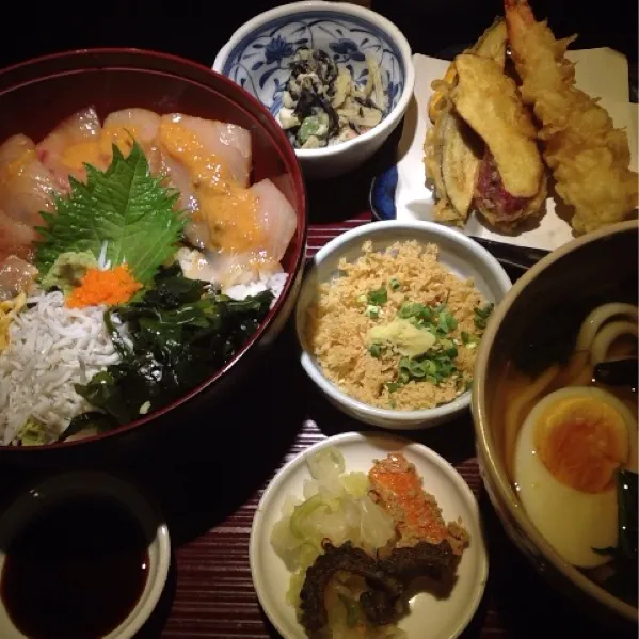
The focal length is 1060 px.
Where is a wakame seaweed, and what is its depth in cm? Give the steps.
Pixel: (168, 346)
Edges: (65, 433), (270, 292)
Size in the image = sqrt((270 - 65)**2 + (433 - 292)**2) = 249 px
Real size ~ 9.1 cm
Distance = focal length * real size / size in the image = 1060 * 9.1 / 249 = 38.7 cm
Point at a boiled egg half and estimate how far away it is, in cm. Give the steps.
Pixel: (574, 469)
Edges: (572, 563), (578, 386)
Size in the image = sqrt((578 - 572)**2 + (563 - 386)**2) = 177 px
Real size ~ 5.9 cm
Distance = focal length * real size / size in the image = 1060 * 5.9 / 177 = 35.3 cm
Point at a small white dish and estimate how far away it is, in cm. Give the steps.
Pixel: (383, 237)
Edges: (347, 414), (434, 222)
Size in the image = sqrt((434 - 347)**2 + (414 - 222)**2) = 211 px
Real size ~ 8.8 cm
Distance = focal length * real size / size in the image = 1060 * 8.8 / 211 = 44.2 cm
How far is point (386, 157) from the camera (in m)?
0.473
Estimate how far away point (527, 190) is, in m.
0.435
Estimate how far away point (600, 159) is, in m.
0.437
